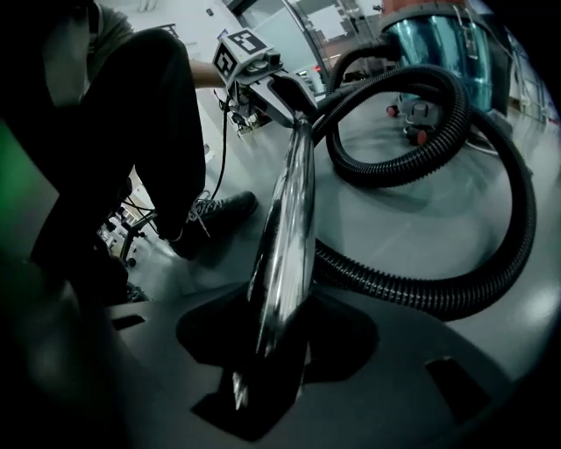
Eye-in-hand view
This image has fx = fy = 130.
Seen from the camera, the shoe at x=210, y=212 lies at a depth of 29.1 centimetres.
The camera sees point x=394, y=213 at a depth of 16.7 centimetres.
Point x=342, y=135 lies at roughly 43.7 centimetres from the camera.
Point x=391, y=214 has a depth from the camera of 16.9 centimetres.
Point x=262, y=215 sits 30.4 centimetres from the camera.
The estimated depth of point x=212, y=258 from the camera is 27.7 centimetres.
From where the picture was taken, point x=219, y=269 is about 24.5 centimetres away.
